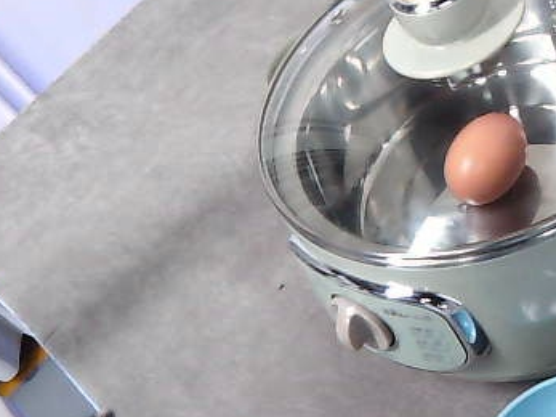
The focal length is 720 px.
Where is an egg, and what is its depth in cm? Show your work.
Location: (484, 156)
Opposite edges: (451, 194), (519, 126)
Size in the image = √((519 - 451)² + (194 - 126)²) = 96 px
True size ≈ 5.3 cm
Distance = focal length × true size / size in the image = 720 × 5.3 / 96 = 39.8 cm
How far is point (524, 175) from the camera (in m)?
0.47
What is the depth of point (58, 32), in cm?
134.9
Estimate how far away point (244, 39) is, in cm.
73.3
